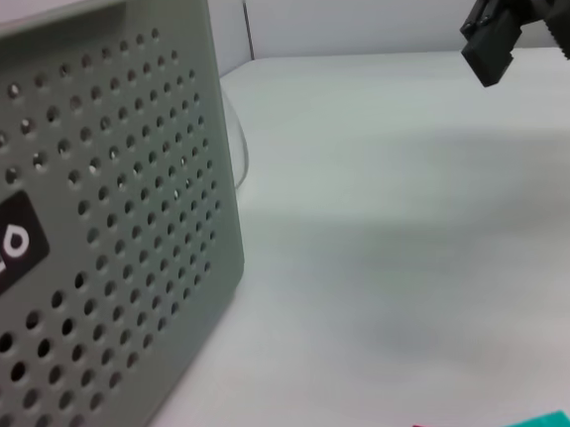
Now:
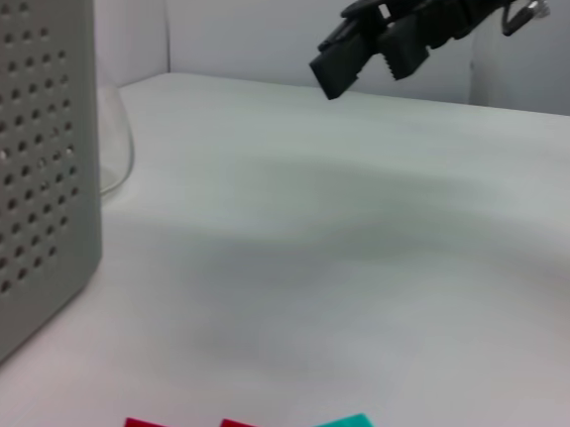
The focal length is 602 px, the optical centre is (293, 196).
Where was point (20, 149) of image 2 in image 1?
[169, 175]
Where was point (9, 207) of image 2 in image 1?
[168, 232]
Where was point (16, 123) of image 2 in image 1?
[163, 150]
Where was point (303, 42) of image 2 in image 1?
[387, 5]
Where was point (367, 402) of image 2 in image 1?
[557, 393]
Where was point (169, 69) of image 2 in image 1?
[253, 56]
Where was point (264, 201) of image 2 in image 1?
[385, 183]
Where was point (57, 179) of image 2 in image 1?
[203, 197]
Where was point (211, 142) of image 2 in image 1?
[315, 127]
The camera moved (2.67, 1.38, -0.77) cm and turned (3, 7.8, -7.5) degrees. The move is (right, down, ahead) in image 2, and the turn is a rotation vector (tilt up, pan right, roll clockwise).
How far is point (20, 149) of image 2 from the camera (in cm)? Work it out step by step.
Same point in image 1: (169, 175)
Lens distortion: small
Without the rotation = (169, 175) rotated by (-3, -7.8, 7.5) degrees = (83, 184)
Shift in x = 83 - 20 = 63 px
Pixels from centre = 83 - 293 = -210 px
Depth = (focal length · move right - pixels from centre · move ahead) / shift = (602 · 2.67 - (-210) · (-0.77)) / 63 = (1607.34 - 161.7) / 63 = 1445.64 / 63 = 22.9 cm
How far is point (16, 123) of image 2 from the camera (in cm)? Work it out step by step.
Same point in image 1: (163, 150)
Lens distortion: small
Without the rotation = (163, 150) rotated by (-3, -7.8, 7.5) degrees = (80, 158)
Shift in x = 80 - 16 = 64 px
Pixels from centre = 80 - 293 = -213 px
Depth = (focal length · move right - pixels from centre · move ahead) / shift = (602 · 2.67 - (-213) · (-0.77)) / 64 = (1607.34 - 164.01) / 64 = 1443.33 / 64 = 22.6 cm
